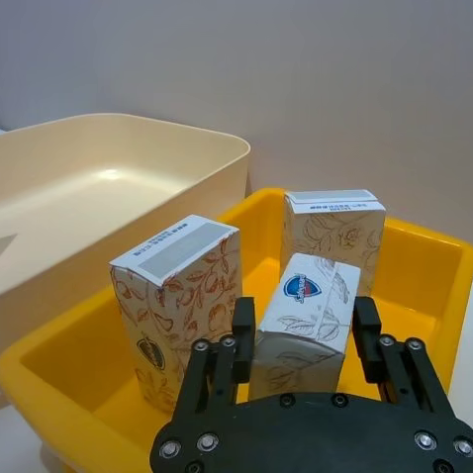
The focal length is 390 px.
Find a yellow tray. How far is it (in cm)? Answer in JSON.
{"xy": [67, 376], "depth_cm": 19.5}
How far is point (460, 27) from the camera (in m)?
0.295
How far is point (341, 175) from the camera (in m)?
0.400
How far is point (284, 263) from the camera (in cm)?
26.8
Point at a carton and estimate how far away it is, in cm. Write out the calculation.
Location: (305, 327)
Edges: (261, 323), (347, 339)
Size in the image = sqrt((347 - 261)^2 + (339 - 323)^2) = 87 px
Real size: about 3.4 cm
Depth = focal length * real size / size in the image = 390 * 3.4 / 87 = 15.2 cm
